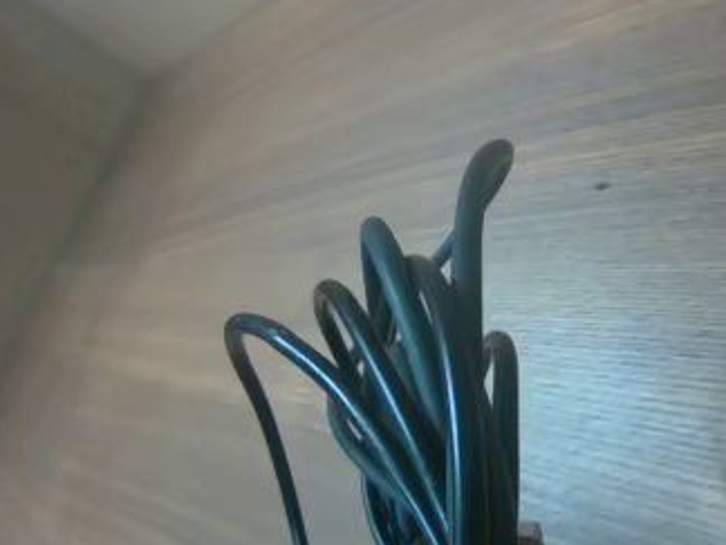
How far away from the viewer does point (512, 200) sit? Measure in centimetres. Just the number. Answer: 32.7
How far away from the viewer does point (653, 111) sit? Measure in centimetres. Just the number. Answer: 28.2
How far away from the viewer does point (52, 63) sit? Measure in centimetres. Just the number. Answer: 95.6
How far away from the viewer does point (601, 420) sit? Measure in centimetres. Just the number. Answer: 23.9
